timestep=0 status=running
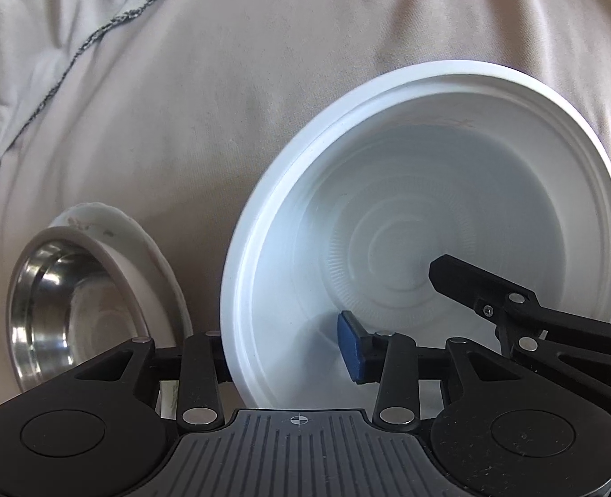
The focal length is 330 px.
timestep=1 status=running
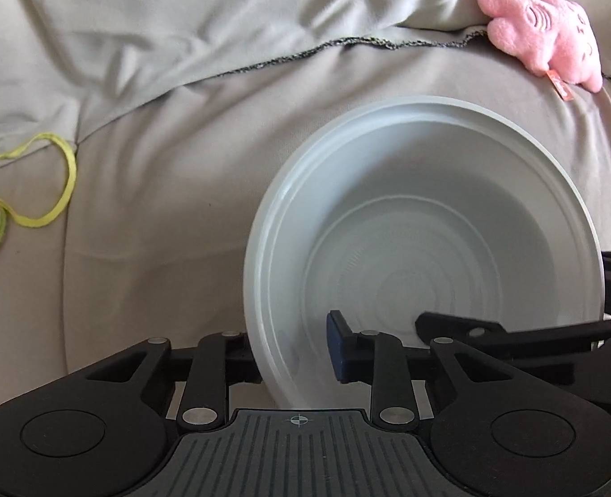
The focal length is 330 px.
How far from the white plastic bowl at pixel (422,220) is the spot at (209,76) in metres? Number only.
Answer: 0.302
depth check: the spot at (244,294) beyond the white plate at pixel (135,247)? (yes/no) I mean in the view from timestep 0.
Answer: no
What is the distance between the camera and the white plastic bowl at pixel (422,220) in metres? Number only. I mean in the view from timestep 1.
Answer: 0.159
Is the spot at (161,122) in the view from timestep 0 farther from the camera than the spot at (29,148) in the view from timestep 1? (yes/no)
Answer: no
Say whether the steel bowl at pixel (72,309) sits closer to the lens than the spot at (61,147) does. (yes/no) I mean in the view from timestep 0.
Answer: yes
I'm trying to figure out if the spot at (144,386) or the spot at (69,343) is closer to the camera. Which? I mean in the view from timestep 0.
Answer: spot at (144,386)
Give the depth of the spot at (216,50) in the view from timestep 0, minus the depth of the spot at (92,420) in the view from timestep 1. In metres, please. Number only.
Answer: 0.180
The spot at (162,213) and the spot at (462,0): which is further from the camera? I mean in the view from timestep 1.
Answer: spot at (462,0)
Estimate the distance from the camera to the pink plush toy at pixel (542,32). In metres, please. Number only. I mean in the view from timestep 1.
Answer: 0.292
